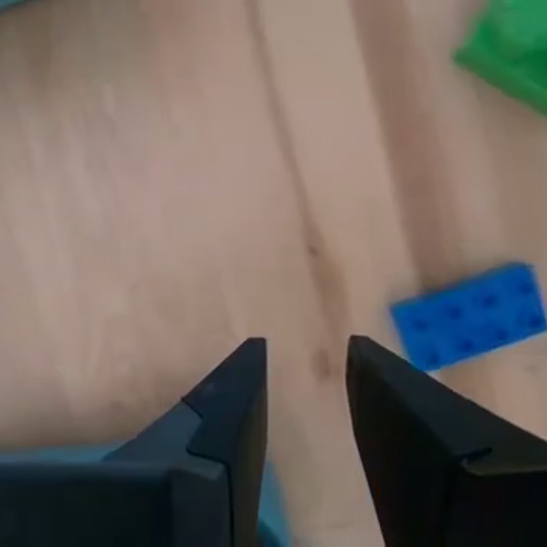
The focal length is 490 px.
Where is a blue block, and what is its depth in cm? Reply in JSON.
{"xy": [470, 316], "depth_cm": 22.2}
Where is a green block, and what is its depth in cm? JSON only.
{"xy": [544, 55], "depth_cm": 20.3}
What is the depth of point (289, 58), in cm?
23.2
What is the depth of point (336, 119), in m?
0.234
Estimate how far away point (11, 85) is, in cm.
23.8
